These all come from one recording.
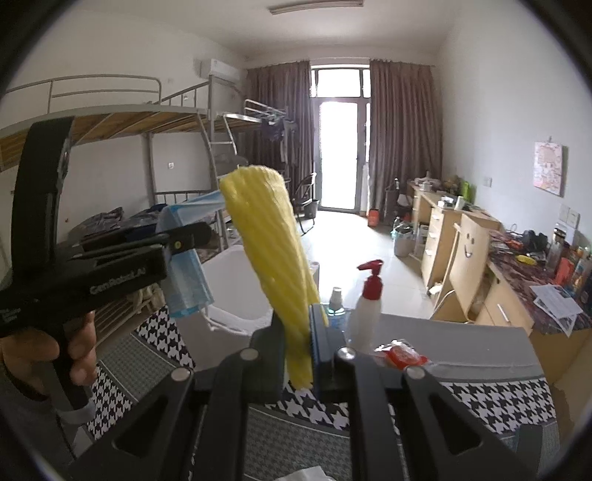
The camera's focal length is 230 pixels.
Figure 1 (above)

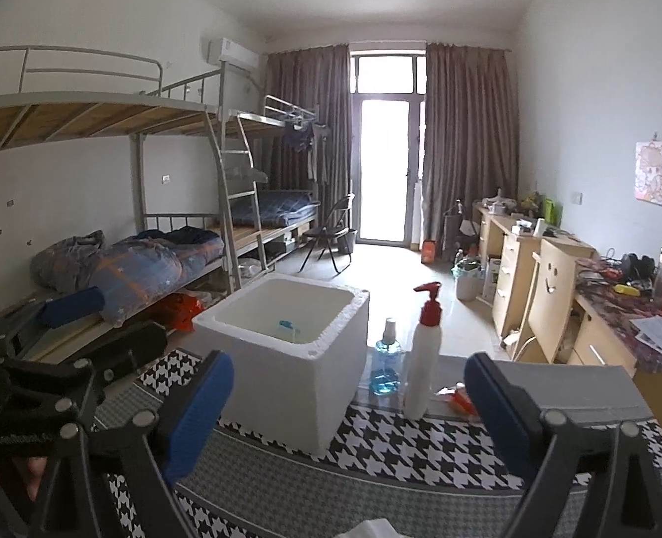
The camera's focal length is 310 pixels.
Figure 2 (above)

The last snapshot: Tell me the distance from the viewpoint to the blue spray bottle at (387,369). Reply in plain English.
Close to 43.0 cm.
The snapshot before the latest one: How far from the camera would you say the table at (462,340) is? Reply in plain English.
Somewhere near 36.4 cm.
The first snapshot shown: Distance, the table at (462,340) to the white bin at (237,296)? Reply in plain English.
47.9 cm or so.
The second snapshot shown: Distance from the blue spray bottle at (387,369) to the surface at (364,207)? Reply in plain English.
Roughly 368.3 cm.
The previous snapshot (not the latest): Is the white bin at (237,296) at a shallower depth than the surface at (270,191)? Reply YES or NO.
NO.
